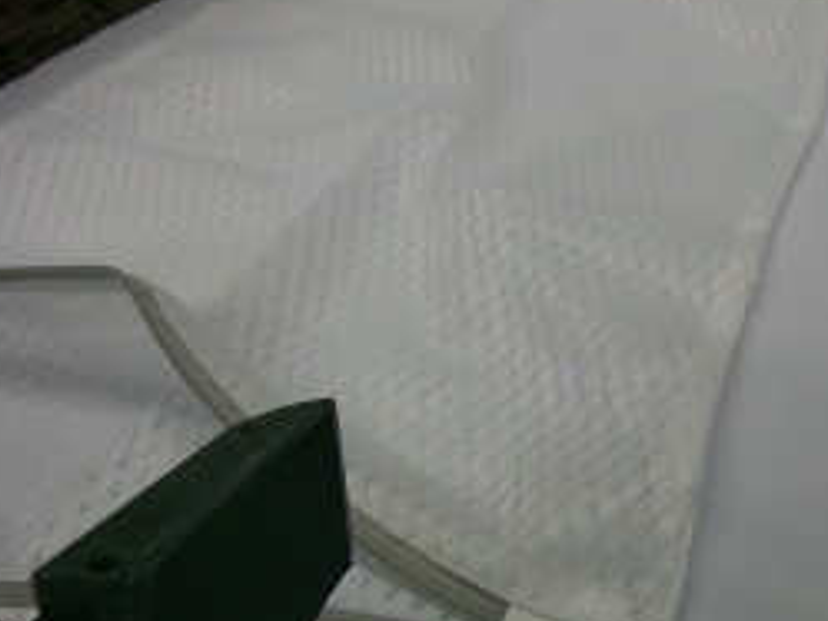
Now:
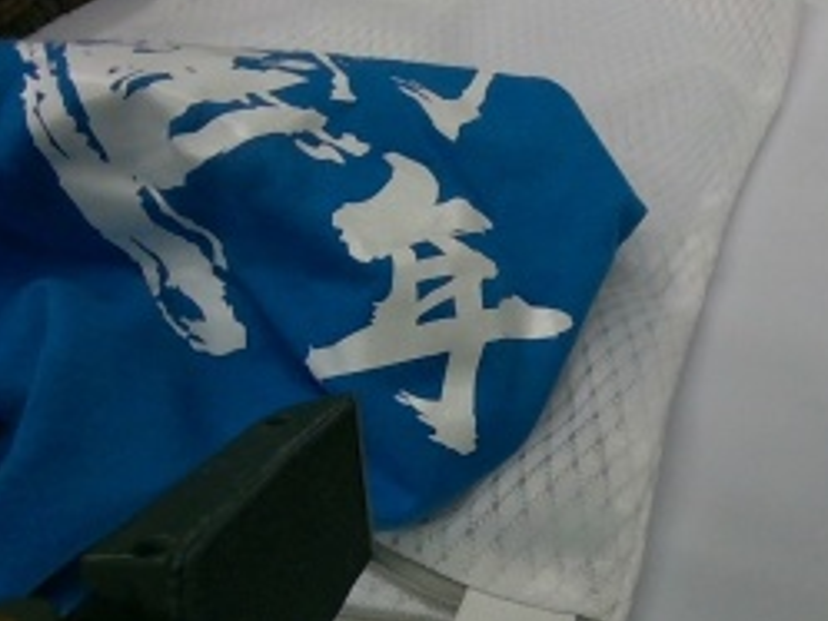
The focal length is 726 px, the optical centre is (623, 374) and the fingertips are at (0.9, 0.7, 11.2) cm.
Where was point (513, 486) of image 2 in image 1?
[557, 506]
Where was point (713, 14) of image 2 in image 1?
[749, 39]
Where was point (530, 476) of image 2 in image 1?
[574, 497]
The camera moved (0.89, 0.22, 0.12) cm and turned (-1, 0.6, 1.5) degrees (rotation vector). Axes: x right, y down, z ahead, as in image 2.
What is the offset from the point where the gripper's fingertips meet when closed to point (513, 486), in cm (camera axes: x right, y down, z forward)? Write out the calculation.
Same point in image 1: (557, 506)
Lens distortion: small
Without the rotation = (557, 506) rotated by (1, -0.6, -1.5) degrees = (553, 495)
Disparity in x = 553 - 513 = 40 px
Pixels from centre = 553 - 623 = -70 px
Depth = (focal length * move right - pixels from centre * move ahead) / disparity = (726 * 0.89 - (-70) * 0.12) / 40 = (646.14 - (-8.4)) / 40 = 654.54 / 40 = 16.4 cm
Right of the camera = (x - centre x) * depth / focal length = (513 - 623) * 16.4 / 726 = -2.5 cm
Down from the camera = (y - centre y) * depth / focal length = (486 - 374) * 16.4 / 726 = 2.5 cm
Offset = (right, down, depth) - fingertips = (-2.5, 2.5, 16.4) - (0.9, 0.7, 11.2) = (-3.4, 1.8, 5.2) cm
Between the fingers? no
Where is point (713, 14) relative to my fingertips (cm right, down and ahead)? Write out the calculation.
Same point in image 1: (749, 39)
Lens distortion: small
Without the rotation = (749, 39) rotated by (1, -0.6, -1.5) degrees = (733, 21)
Disparity in x = 733 - 713 = 20 px
Pixels from centre = 733 - 623 = 110 px
Depth = (focal length * move right - pixels from centre * move ahead) / disparity = (726 * 0.89 - 110 * 0.12) / 20 = (646.14 - 13.2) / 20 = 632.94 / 20 = 31.6 cm
Right of the camera = (x - centre x) * depth / focal length = (713 - 623) * 31.6 / 726 = 3.9 cm
Down from the camera = (y - centre y) * depth / focal length = (14 - 374) * 31.6 / 726 = -15.7 cm
Offset = (right, down, depth) - fingertips = (3.9, -15.7, 31.6) - (0.9, 0.7, 11.2) = (3.0, -16.4, 20.4) cm
Between the fingers? no
